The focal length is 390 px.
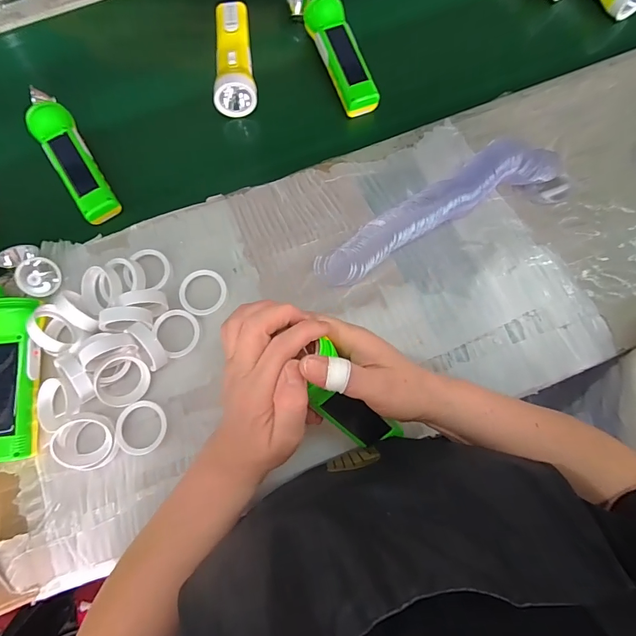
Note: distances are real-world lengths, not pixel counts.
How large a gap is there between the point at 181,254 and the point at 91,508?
0.914 ft

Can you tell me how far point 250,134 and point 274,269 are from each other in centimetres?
21.9

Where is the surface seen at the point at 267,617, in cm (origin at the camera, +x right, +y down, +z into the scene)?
(-2.8, 15.8, 21.1)

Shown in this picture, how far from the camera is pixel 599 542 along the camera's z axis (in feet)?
0.736

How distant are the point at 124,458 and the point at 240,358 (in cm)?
21.1

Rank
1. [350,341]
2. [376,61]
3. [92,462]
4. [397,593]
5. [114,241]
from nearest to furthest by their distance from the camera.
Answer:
1. [397,593]
2. [350,341]
3. [92,462]
4. [114,241]
5. [376,61]

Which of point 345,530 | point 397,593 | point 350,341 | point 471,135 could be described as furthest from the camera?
point 471,135

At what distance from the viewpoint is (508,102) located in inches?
19.32

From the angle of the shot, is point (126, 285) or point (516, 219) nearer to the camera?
point (126, 285)

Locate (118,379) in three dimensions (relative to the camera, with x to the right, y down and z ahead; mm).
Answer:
(-213, 64, 394)

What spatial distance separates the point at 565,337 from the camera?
1.483 ft

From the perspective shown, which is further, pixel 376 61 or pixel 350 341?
pixel 376 61

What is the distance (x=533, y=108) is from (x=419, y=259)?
240mm

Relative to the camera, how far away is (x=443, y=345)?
442 mm

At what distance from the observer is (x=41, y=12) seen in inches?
18.83

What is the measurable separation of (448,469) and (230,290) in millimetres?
280

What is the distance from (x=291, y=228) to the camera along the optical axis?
1.486 feet

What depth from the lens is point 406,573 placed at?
21.0 centimetres

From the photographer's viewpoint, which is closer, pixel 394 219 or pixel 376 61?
pixel 394 219

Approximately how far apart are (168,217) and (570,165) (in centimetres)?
48.5

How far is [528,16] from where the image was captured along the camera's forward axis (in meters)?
0.555

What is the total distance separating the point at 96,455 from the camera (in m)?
0.378

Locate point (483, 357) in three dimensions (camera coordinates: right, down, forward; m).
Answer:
(0.174, 0.041, 0.439)
